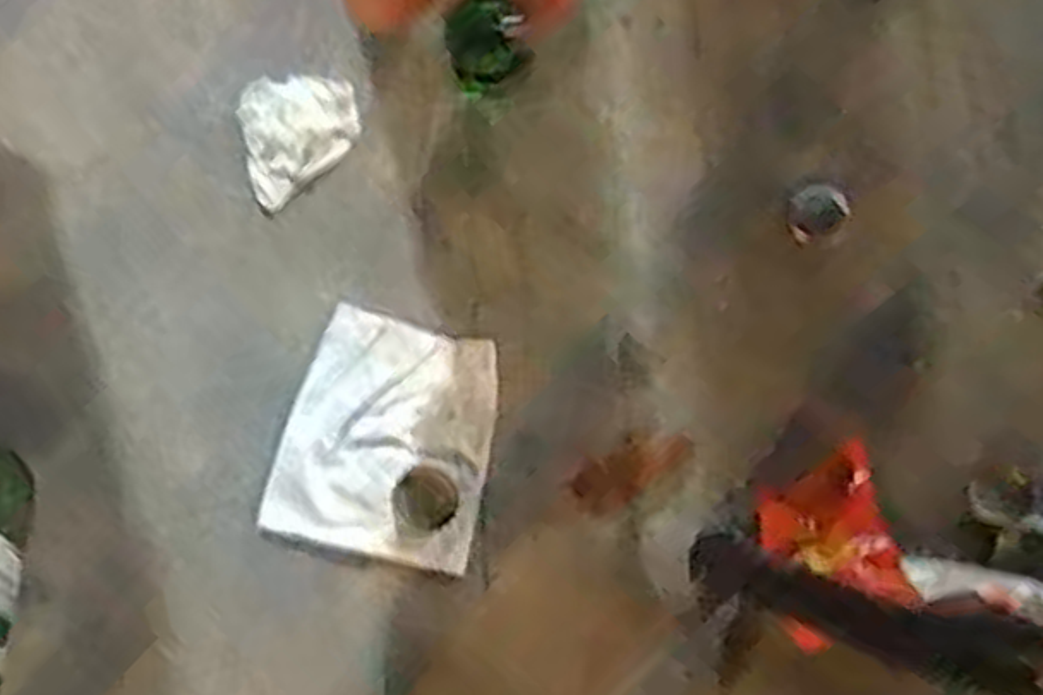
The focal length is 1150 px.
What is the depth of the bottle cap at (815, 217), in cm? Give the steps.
Opposite edges: (786, 222), (848, 199)
Physical span ≈ 2.9 cm
Span in pixels = √((848 - 786)² + (222 - 199)²) = 66 px
Distance from the camera = focal length · physical span / span in pixels = 1150 · 2.9 / 66 = 50.5 cm
